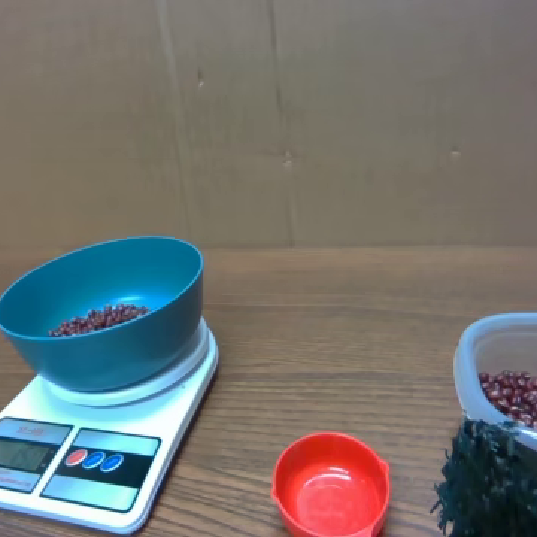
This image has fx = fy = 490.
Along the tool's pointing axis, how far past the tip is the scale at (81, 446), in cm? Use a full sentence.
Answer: In the gripper's forward direction, the gap from the tips to the scale at (81, 446) measures 18.4 cm.
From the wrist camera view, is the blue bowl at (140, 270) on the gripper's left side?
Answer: Yes
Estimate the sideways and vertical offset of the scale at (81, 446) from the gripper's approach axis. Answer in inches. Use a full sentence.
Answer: To line the gripper up with the scale at (81, 446) in its own frame, it should move 3.8 in to the left and 7.3 in down.
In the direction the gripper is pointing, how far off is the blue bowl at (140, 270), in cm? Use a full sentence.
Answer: The axial distance from the jaws to the blue bowl at (140, 270) is 35.0 cm.
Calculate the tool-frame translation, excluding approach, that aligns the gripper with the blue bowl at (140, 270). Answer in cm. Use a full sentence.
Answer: The alignment correction needed for the blue bowl at (140, 270) in the end effector's frame is 7.7 cm to the left and 12.6 cm down.
